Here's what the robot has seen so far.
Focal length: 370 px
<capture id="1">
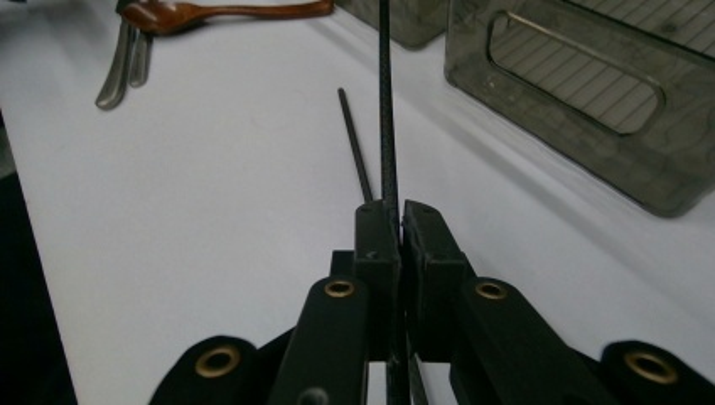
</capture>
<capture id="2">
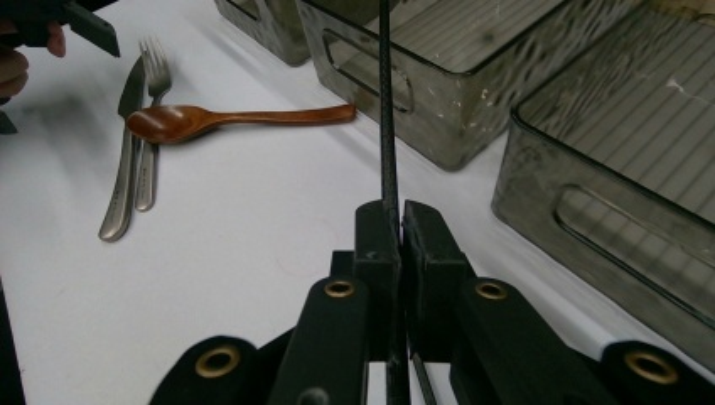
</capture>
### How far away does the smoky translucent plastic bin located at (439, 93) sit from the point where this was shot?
around 192 mm

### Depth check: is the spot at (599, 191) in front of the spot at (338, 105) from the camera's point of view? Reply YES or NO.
YES

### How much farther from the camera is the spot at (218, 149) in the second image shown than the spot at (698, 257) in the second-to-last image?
129 mm

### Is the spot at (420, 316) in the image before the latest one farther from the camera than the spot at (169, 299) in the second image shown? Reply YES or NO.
NO

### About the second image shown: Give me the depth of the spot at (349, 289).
around 69 mm

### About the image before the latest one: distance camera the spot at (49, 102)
around 297 mm

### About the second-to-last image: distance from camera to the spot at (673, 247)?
around 160 mm

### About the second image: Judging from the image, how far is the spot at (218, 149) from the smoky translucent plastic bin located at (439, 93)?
around 178 mm

